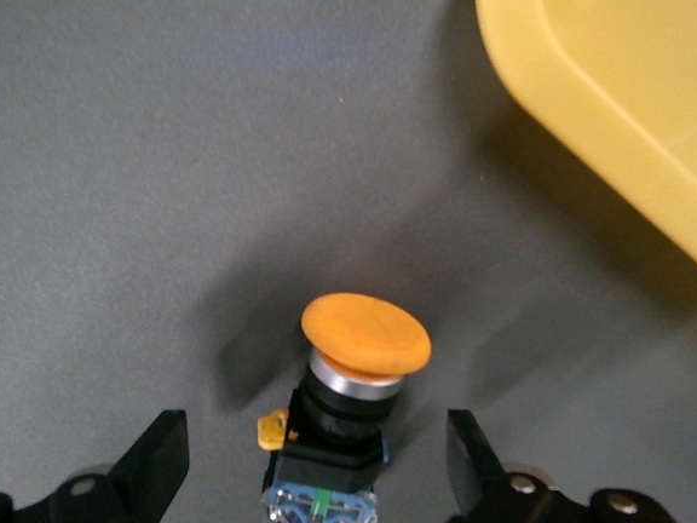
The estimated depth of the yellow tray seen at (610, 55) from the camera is 13.4cm.
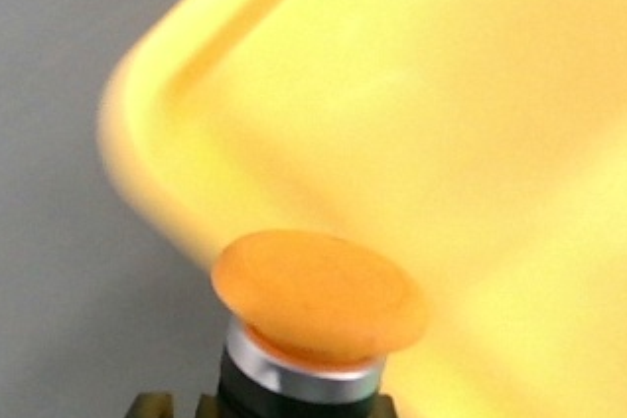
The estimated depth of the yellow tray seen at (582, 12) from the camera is 26.8cm.
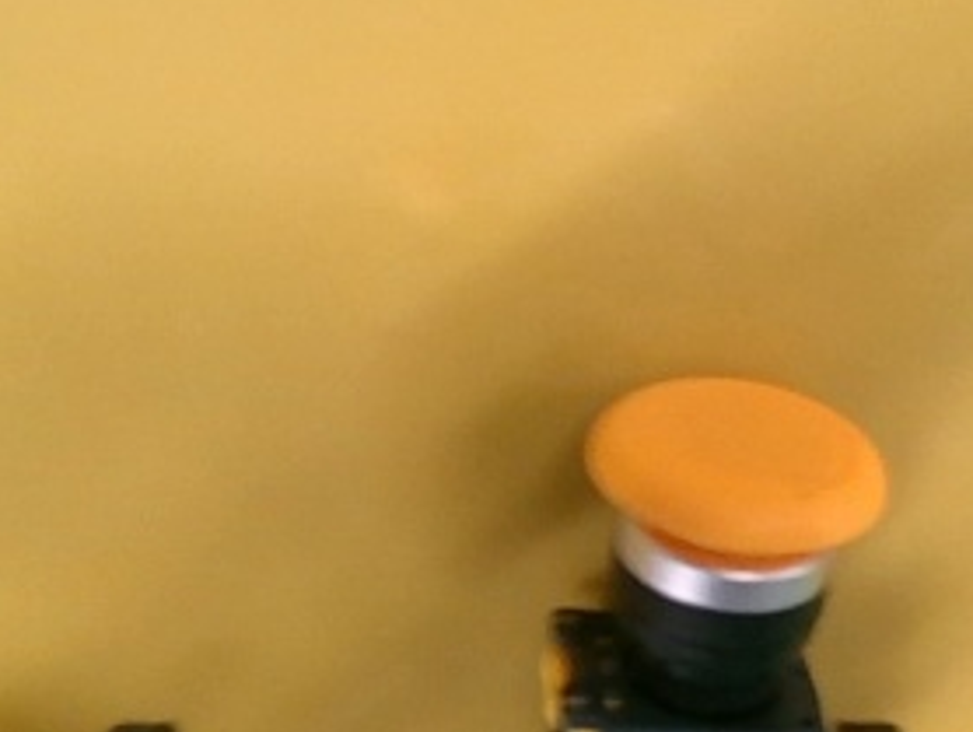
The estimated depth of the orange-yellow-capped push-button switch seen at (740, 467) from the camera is 17.3cm.
